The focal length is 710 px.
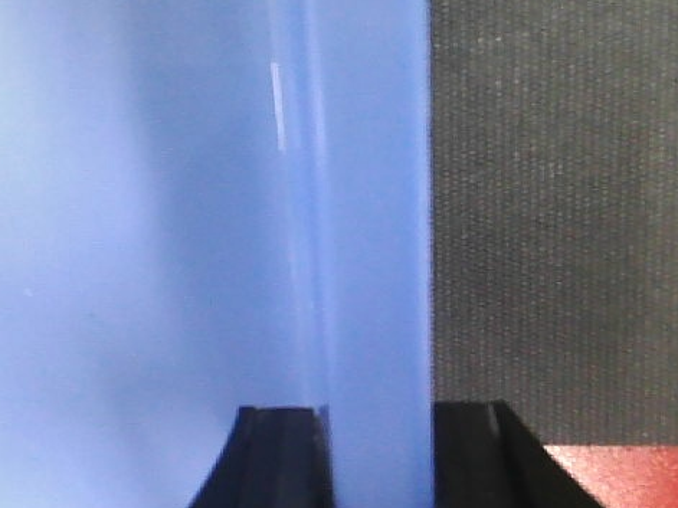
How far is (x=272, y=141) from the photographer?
0.447 feet

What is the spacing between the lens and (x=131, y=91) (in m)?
0.14

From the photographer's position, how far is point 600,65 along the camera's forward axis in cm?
18.1

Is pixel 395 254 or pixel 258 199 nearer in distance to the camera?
pixel 395 254

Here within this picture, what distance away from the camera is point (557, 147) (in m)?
0.18

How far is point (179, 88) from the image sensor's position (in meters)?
0.14

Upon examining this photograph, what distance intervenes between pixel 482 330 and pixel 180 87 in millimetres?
89

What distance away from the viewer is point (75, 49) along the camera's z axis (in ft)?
0.45

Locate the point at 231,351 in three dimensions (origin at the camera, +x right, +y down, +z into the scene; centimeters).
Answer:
(-2.2, 2.0, 14.8)

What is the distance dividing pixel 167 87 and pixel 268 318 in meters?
0.05

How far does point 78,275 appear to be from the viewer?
14.6 cm

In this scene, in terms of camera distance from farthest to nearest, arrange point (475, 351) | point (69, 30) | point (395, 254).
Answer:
point (475, 351) > point (69, 30) > point (395, 254)

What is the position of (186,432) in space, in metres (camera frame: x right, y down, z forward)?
(-0.032, 0.038, 0.151)

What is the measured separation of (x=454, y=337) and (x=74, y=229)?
0.278 feet

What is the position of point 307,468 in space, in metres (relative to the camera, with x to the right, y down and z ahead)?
(-0.004, 0.028, 0.094)

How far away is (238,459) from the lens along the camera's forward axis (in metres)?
0.10

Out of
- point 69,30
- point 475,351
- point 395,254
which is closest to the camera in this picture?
point 395,254

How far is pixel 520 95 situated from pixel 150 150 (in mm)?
88

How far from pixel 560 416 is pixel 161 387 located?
10.8 cm

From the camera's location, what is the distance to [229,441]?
0.10 m

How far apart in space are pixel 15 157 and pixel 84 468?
67 mm

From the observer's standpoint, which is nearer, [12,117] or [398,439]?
[398,439]

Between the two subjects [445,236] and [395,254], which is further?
[445,236]
